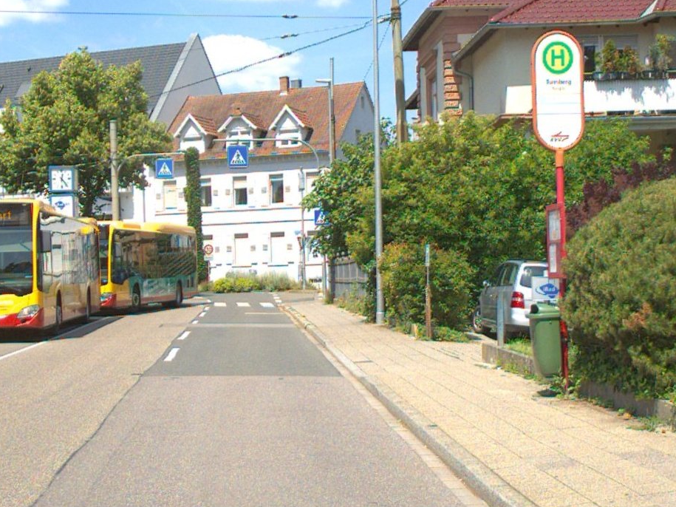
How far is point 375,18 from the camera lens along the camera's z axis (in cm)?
2791

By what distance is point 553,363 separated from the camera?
12385mm

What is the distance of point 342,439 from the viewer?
10.8m

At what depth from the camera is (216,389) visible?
49.7 ft

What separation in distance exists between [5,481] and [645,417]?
17.0 feet

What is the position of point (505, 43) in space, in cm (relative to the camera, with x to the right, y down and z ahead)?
(451, -538, 3256)

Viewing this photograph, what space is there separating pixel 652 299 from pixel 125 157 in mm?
48117

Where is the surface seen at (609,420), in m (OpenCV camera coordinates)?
(2.32, 1.36, 10.34)

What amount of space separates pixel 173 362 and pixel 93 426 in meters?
8.03

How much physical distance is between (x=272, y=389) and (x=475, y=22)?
79.4 ft

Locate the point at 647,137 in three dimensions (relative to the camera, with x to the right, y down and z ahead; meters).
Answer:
(8.35, -2.97, 32.81)

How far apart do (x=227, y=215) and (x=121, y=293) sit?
39.7m

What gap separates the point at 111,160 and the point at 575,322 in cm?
4251

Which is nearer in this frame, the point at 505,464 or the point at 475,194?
the point at 505,464

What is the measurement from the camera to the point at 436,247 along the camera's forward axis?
28.0m

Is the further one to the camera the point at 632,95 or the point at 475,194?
the point at 632,95

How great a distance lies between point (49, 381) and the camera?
53.4 ft

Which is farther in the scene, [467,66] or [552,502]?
[467,66]

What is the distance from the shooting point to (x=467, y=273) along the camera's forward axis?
79.4 feet

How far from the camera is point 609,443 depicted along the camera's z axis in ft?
30.3

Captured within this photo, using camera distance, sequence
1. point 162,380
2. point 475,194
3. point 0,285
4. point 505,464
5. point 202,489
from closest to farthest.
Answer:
point 202,489 → point 505,464 → point 162,380 → point 0,285 → point 475,194

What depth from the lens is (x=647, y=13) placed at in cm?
3264

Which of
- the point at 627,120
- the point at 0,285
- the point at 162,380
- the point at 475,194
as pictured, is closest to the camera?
the point at 162,380
